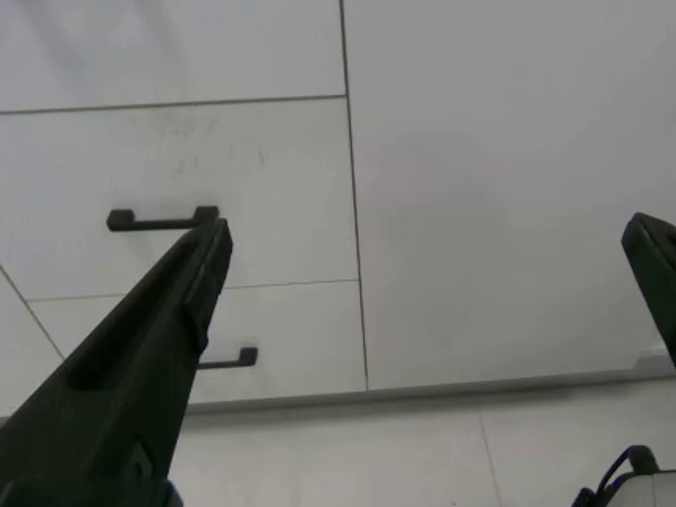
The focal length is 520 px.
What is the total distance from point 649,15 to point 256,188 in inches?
14.86

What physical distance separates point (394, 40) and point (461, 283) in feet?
0.950

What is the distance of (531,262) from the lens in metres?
0.576

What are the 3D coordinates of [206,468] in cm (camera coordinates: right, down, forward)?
(-18.9, 31.3, 77.2)

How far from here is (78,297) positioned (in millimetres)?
610

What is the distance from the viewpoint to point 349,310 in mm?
623

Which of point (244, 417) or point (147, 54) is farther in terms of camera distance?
point (244, 417)

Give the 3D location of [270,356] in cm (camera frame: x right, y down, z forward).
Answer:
(-8.3, 13.1, 67.4)

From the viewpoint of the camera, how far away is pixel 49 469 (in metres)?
0.069

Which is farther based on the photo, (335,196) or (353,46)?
(335,196)

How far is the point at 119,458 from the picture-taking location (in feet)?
0.253

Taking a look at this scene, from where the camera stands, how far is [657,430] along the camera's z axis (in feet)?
2.418

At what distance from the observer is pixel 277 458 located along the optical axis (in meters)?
0.771

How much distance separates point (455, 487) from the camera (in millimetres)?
715

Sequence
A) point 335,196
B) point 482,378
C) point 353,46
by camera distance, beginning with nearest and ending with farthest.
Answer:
point 353,46, point 335,196, point 482,378

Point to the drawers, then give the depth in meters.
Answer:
(128, 174), 0.506 meters

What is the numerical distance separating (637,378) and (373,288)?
0.523 m

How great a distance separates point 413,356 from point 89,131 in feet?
1.465
